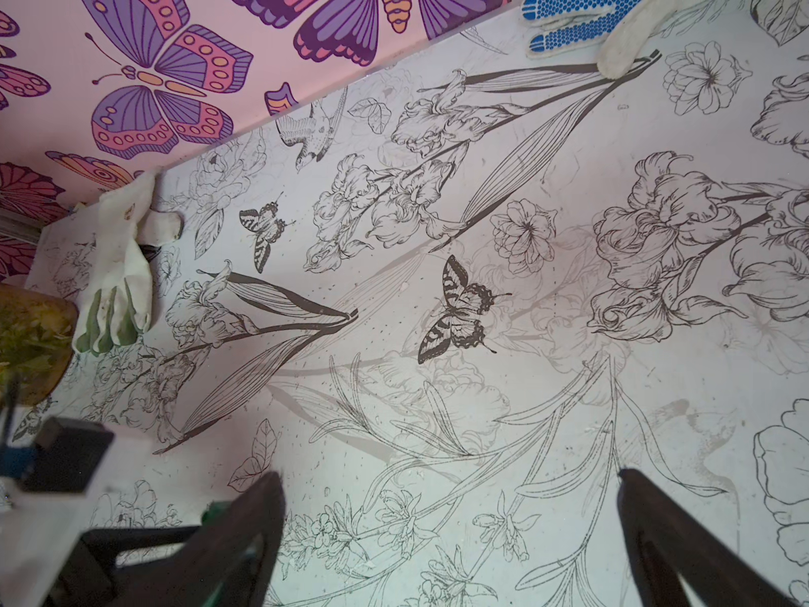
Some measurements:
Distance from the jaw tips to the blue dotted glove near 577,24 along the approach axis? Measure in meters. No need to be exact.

0.33 meters

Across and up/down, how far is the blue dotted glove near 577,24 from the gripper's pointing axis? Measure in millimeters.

right 115 millimeters, then up 157 millimeters

